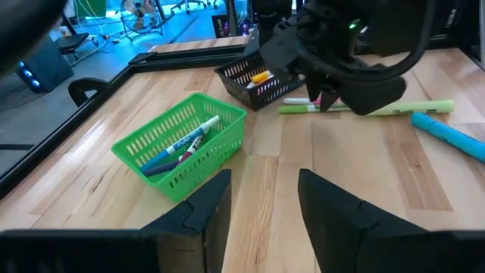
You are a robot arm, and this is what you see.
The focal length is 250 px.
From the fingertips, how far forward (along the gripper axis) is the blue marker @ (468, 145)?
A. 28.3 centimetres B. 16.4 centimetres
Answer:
B
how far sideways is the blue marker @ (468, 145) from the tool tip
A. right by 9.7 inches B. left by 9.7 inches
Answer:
A
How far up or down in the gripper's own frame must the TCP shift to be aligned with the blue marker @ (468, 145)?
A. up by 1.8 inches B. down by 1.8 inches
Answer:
B
